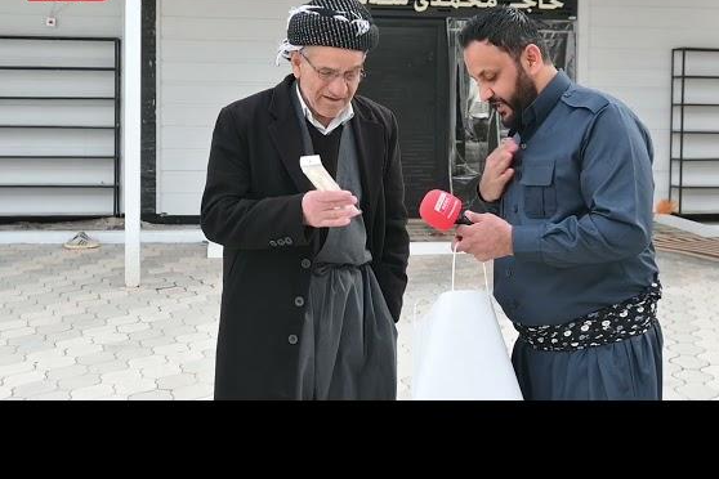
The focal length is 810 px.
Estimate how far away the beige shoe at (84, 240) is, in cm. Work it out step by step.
Edge pixels: (63, 244), (100, 244)
Physical size across the view ≈ 36.0 cm
Apparent size = 100 - 63 = 37 px
Distance = focal length × physical size / apparent size = 810 × 36.0 / 37 = 788.1 cm
